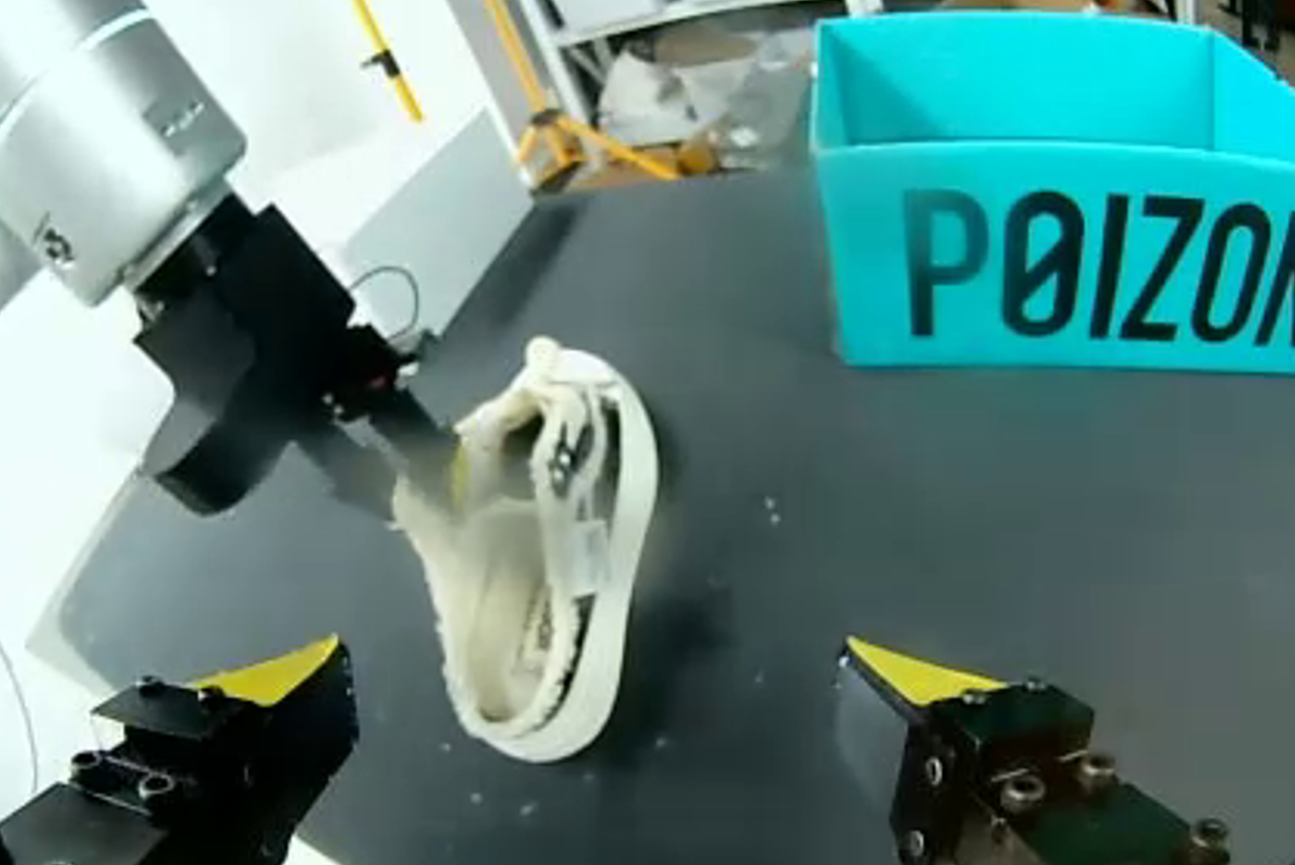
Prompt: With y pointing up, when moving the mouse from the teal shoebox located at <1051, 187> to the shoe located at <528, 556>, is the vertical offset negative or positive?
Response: negative

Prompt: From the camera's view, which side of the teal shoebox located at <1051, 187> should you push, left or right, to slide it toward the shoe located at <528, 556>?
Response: right

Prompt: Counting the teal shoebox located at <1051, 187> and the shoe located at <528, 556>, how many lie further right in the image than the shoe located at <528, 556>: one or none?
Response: one

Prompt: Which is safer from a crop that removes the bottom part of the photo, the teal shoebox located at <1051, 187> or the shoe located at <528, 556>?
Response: the teal shoebox

